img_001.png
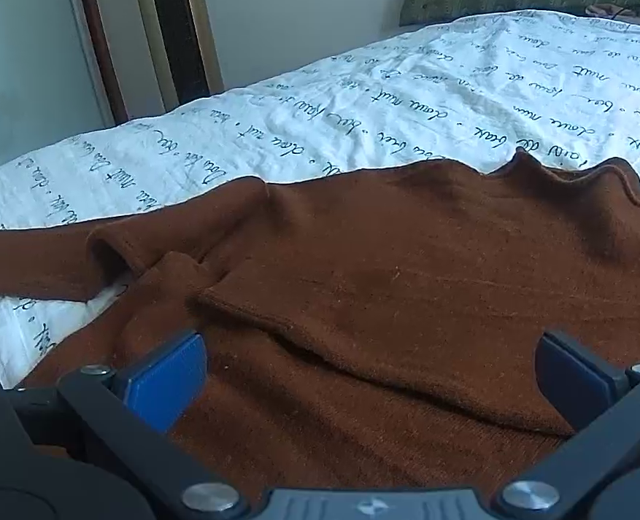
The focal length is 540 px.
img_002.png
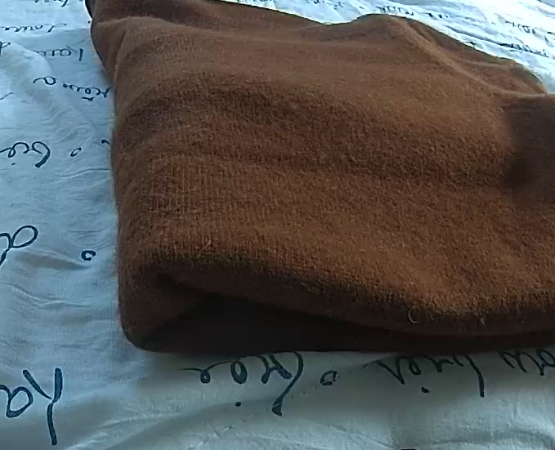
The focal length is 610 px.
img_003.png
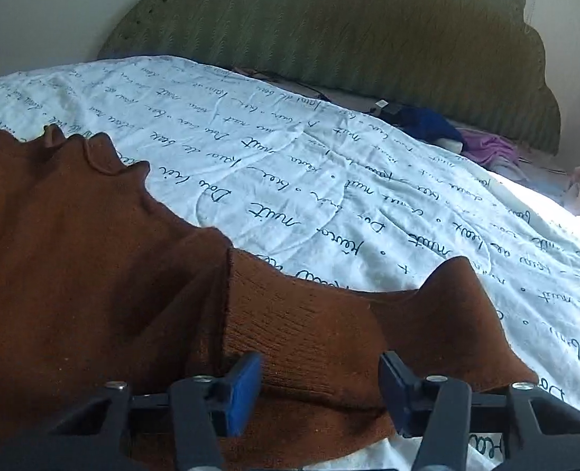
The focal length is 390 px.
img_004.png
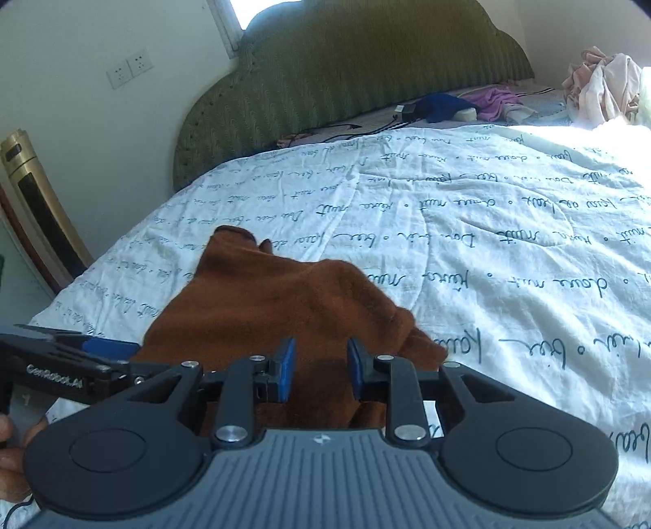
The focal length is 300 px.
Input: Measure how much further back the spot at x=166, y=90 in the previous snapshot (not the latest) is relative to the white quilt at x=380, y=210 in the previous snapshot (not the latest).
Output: 0.179 m
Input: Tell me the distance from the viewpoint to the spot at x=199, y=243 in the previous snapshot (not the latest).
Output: 0.240 m
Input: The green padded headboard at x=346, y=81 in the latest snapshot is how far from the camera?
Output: 1.029 m
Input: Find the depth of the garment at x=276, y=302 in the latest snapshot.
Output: 0.230 m
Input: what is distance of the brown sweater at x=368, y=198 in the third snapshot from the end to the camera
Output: 0.183 m
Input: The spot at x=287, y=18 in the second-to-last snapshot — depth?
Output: 1.094 m
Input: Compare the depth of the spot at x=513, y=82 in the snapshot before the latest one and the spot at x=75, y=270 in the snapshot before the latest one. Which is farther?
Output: the spot at x=513, y=82 in the snapshot before the latest one
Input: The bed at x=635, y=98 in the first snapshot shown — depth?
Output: 0.482 m
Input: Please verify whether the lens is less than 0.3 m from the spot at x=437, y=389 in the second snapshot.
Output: yes
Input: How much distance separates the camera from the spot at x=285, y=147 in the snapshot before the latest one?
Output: 0.478 m
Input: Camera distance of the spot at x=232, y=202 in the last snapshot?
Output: 0.513 m
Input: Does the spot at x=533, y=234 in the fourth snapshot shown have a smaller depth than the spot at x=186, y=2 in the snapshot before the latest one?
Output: yes
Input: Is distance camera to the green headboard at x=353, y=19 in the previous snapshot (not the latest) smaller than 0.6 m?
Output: no
